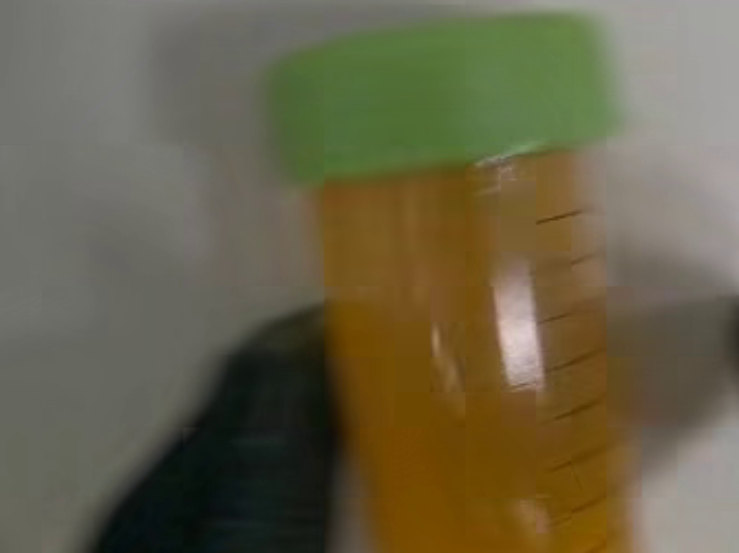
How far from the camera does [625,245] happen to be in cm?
9.6

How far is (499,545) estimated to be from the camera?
85 millimetres

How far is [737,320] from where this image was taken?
0.306 ft

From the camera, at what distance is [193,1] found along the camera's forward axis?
9.9cm

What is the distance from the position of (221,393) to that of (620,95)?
5.3cm

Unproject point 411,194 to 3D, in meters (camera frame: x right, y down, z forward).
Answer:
(0.004, -0.008, 0.080)

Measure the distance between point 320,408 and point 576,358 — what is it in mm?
26

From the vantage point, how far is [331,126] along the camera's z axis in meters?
0.078

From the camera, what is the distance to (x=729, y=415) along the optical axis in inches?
3.87

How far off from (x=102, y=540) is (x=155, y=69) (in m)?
0.052

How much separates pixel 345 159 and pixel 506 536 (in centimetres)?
4.0

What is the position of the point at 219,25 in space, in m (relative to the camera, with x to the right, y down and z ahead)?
(-0.016, -0.028, 0.099)

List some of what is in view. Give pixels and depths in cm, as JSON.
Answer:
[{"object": "yellow test tube", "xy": [477, 452], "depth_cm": 8.4}]

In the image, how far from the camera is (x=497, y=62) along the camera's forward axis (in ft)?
0.247

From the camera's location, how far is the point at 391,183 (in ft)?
0.260

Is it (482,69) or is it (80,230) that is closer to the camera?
(482,69)
